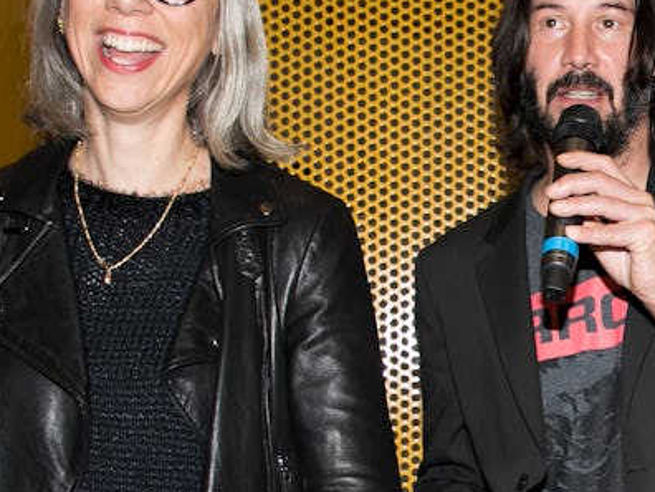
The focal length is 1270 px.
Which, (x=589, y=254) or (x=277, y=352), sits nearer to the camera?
(x=277, y=352)

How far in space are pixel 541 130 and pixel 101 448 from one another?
2.86 ft

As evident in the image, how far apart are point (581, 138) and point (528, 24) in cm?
48

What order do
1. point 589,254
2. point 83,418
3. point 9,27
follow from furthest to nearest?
point 9,27 → point 589,254 → point 83,418

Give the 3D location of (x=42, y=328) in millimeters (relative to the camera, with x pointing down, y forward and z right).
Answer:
(106, 1638, -365)

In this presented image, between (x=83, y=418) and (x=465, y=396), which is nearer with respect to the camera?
(x=83, y=418)

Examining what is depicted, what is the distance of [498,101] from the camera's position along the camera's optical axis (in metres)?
2.37

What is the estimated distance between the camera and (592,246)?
5.61ft

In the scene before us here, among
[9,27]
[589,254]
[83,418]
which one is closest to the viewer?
[83,418]

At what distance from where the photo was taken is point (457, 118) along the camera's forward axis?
282 centimetres

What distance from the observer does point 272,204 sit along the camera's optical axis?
5.71 ft

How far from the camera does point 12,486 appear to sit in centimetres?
160

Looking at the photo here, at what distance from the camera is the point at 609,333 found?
190 centimetres

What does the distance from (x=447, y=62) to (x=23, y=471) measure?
1547mm

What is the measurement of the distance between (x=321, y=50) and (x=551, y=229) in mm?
1336

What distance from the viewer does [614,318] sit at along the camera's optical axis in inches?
74.9

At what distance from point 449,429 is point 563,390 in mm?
239

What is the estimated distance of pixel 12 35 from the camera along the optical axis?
2508 mm

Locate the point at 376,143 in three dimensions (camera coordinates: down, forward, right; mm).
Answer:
(-228, 2820, 109)

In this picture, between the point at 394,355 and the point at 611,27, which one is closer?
the point at 611,27

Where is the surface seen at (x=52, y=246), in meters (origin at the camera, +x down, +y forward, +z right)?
(0.00, 1.72, -0.37)

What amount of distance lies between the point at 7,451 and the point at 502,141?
1.13m

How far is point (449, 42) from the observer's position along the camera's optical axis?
2.83 m
